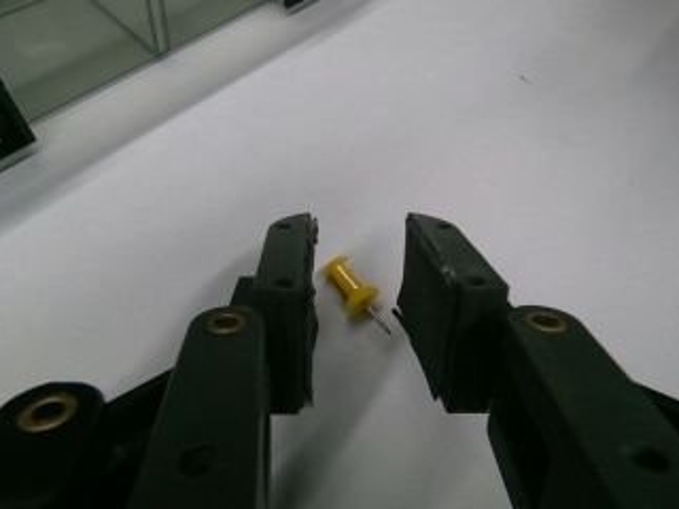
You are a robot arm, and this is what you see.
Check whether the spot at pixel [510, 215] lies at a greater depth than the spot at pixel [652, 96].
No.
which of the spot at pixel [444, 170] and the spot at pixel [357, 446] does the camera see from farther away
spot at pixel [444, 170]
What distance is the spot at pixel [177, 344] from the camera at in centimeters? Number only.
10
